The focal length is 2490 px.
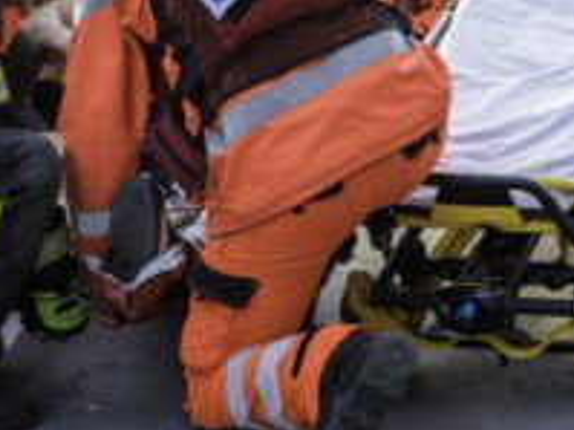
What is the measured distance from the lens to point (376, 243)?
6.34m

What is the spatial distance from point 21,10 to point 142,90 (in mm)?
876

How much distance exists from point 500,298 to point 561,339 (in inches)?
10.8

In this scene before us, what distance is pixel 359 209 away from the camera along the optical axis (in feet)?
19.2

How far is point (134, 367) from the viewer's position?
6.66 meters

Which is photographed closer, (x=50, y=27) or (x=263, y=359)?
(x=263, y=359)

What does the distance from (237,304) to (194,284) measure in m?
0.15

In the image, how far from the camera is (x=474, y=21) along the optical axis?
7112mm

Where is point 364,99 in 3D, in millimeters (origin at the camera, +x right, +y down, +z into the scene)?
(180, -266, 5759)

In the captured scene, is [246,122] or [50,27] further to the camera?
[50,27]

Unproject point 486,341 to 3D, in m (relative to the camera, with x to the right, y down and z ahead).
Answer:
(0.49, 0.31, 6.13)

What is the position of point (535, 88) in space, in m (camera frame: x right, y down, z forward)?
(0.66, -0.34, 6.63)

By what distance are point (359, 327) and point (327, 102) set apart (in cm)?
53

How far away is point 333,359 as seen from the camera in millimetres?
5564

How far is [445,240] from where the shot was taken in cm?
656

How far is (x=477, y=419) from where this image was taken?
6150 millimetres

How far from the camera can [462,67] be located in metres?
6.81

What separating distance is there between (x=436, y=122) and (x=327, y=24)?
0.34m

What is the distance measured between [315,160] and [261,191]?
5.7 inches

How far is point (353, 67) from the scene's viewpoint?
581 centimetres
